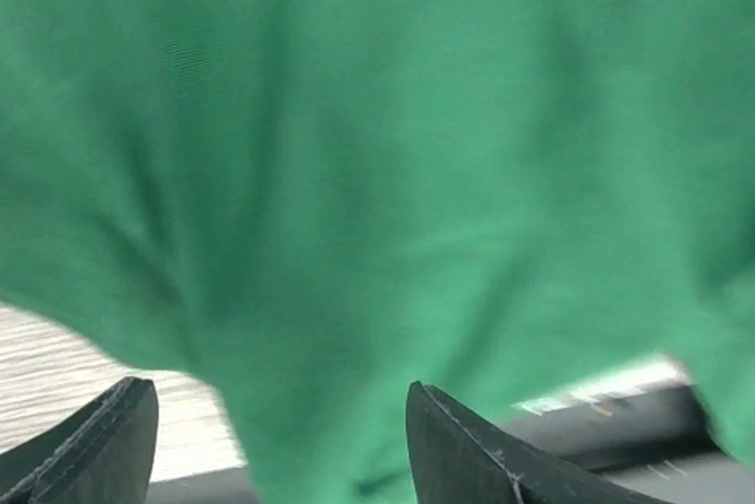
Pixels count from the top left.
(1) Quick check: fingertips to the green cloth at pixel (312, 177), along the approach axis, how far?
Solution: roughly 5.6 centimeters
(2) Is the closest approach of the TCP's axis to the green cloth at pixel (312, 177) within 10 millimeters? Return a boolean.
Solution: false
